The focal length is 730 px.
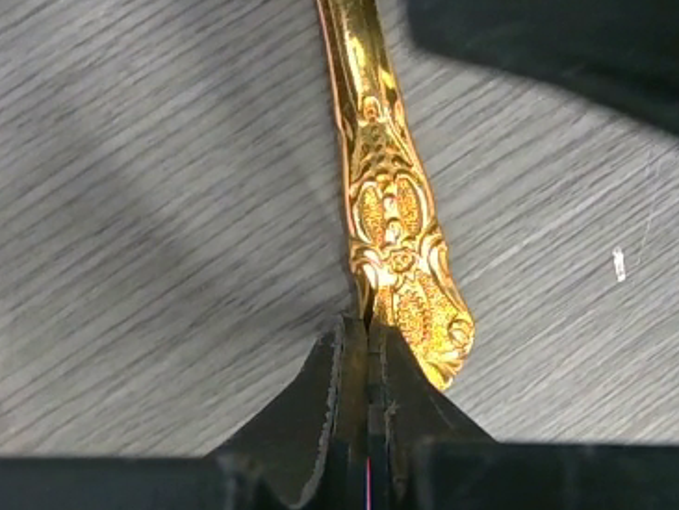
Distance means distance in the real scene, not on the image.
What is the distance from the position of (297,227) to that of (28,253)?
5.0 cm

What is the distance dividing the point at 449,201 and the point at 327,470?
0.090 m

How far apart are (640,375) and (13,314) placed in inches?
5.68

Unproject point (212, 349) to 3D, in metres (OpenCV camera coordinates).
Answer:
(-0.026, 0.019, 0.151)

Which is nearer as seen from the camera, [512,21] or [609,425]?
[512,21]

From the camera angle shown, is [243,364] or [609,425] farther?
[609,425]

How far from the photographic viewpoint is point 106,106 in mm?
133

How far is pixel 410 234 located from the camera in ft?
0.486

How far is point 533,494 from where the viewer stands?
33mm

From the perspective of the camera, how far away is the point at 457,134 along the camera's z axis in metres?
0.150

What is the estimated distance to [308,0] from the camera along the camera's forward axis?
0.135 metres

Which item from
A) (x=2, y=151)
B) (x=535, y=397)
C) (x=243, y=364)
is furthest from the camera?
(x=535, y=397)

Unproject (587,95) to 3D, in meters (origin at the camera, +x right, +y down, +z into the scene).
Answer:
(0.026, -0.017, 0.075)

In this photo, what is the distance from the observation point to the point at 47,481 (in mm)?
34

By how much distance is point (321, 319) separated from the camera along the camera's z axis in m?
0.155

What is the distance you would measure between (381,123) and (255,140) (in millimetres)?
24

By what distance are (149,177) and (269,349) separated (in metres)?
0.043

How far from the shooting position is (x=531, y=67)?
8.1 centimetres

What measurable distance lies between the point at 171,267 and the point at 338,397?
0.185 feet

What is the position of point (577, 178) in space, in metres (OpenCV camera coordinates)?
(0.053, -0.017, 0.159)

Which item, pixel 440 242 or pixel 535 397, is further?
pixel 535 397

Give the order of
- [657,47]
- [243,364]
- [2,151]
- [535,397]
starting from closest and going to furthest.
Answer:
[657,47] < [2,151] < [243,364] < [535,397]

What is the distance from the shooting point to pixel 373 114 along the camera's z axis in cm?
14.0
